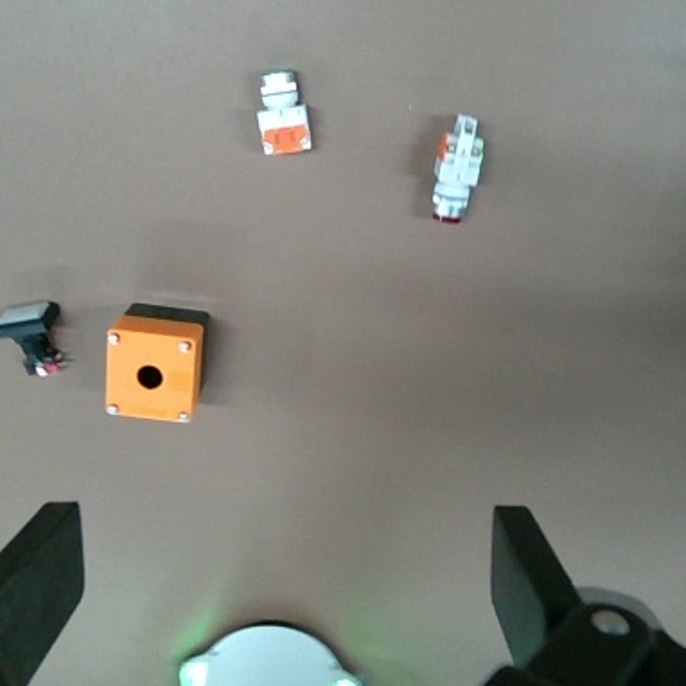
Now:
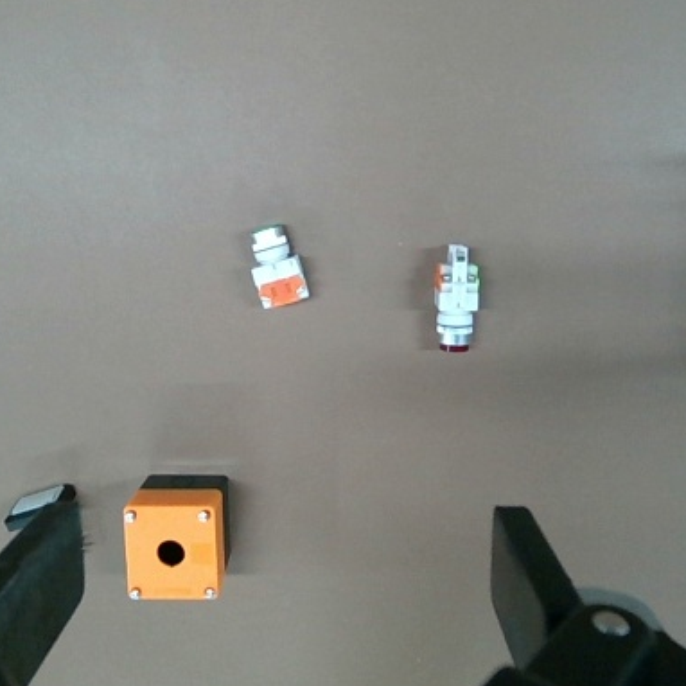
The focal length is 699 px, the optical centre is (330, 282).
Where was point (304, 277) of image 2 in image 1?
[309, 128]
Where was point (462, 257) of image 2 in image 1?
[470, 130]
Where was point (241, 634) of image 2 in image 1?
[207, 457]
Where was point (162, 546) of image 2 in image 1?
[142, 370]
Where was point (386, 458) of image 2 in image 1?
[365, 315]
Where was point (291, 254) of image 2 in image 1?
[299, 102]
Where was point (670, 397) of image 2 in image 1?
[642, 293]
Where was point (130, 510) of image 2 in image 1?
[113, 333]
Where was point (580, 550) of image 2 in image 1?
[530, 420]
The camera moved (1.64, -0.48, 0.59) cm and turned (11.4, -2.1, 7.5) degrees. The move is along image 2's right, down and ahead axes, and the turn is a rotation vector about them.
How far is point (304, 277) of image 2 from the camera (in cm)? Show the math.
Same point in image 1: (309, 128)
Lens distortion: small
Without the rotation = (309, 128) rotated by (-11.4, 2.1, -7.5) degrees = (324, 271)
Shift in x = 324 - 304 = 20 px
Pixels from centre = 324 - 330 = -6 px
Depth = (focal length × move right - pixels from centre × move ahead) / shift = (699 × 1.64 - (-6) × 0.59) / 20 = (1146.36 - (-3.54)) / 20 = 1149.9 / 20 = 57.5 cm
